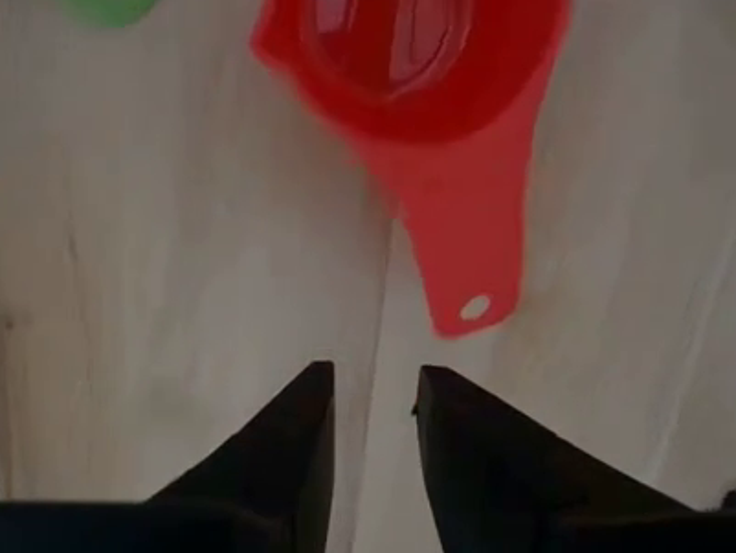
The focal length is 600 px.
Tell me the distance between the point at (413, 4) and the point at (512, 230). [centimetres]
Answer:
approximately 7.5 centimetres
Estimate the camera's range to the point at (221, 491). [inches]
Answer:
approximately 2.4 inches
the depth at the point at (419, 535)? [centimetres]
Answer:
approximately 25.8 centimetres
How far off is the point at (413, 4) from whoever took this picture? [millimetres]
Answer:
approximately 183 millimetres
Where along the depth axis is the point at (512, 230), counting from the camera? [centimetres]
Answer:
approximately 17.6 centimetres
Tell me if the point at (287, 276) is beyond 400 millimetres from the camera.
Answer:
no
